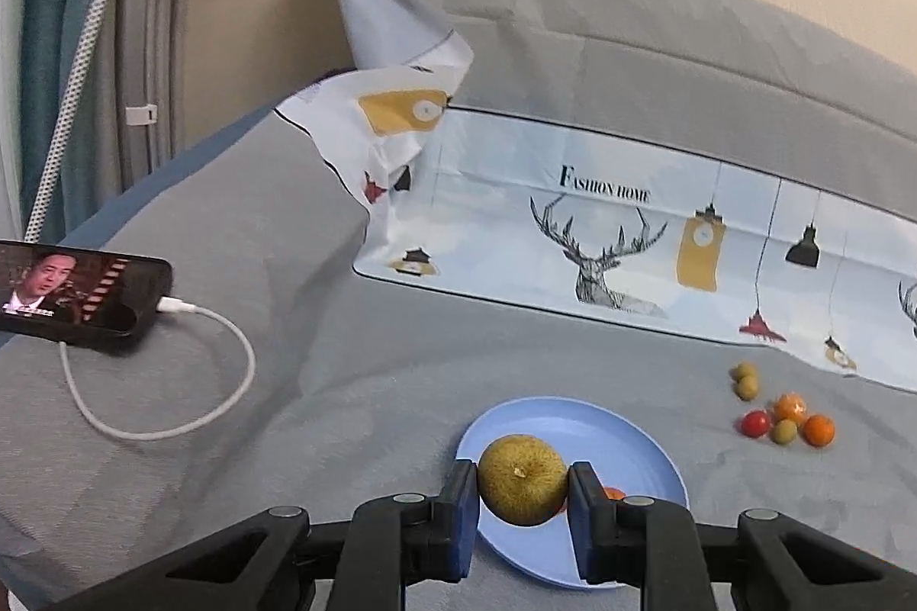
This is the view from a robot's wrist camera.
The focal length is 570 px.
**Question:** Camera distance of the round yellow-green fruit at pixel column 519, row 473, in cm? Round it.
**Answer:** Roughly 13 cm

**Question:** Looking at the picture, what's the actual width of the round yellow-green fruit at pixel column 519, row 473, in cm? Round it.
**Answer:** Roughly 2 cm

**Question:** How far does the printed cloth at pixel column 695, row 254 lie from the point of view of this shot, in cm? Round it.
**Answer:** Roughly 77 cm

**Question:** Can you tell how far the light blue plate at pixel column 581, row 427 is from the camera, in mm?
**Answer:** Roughly 510 mm

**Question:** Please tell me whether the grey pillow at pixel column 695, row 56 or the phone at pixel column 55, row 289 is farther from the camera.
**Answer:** The grey pillow

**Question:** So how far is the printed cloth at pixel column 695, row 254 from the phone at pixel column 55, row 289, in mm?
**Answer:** Roughly 740 mm

